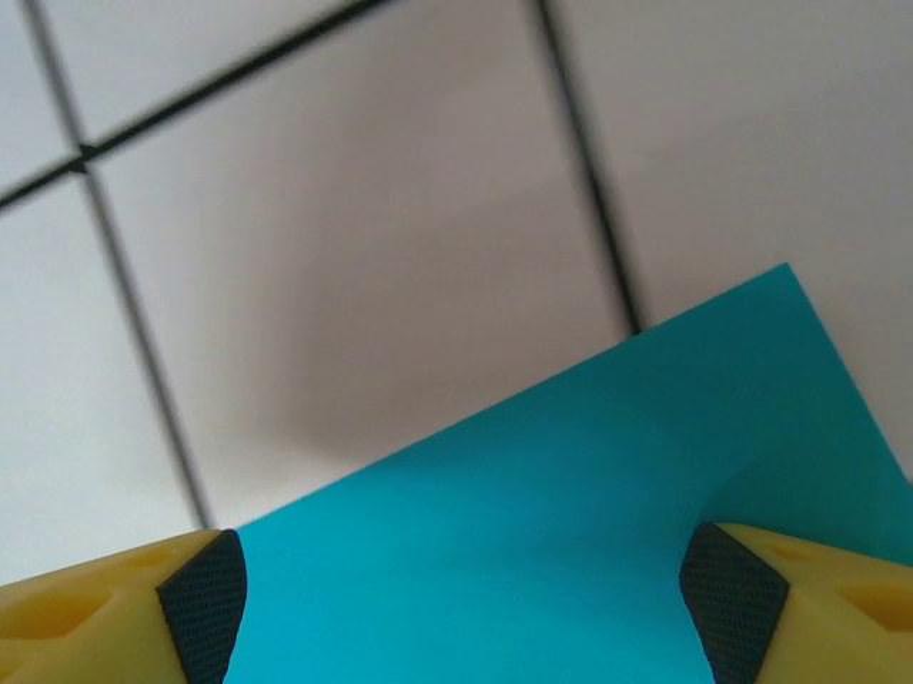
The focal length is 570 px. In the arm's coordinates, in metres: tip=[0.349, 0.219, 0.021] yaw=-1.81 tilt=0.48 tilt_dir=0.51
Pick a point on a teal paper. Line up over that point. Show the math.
Teal paper: pixel (508, 549)
Where the gripper would land: (488, 527)
Offset right in the image ≈ 0.004 m
Offset up in the image ≈ -0.003 m
Image right, in the arm's axes = (cos(yaw), sin(yaw)) = (cos(-1.81), sin(-1.81)) = (-0.237, -0.972)
Image up, in the arm's axes = (-sin(yaw), cos(yaw)) = (0.972, -0.237)
Move = offset right × image right + offset up × image up = 0.004 × (-0.237, -0.972) + (-0.003) × (0.972, -0.237) = (-0.004, -0.003) m
Target = tip + move = (0.349, 0.219) + (-0.004, -0.003) = (0.345, 0.216) m
Distance to move = √((-0.004)² + (-0.003)²) = 0.005 m
Lined up to begin with (within 0.02 m)? 0.005 < 0.02, so yes
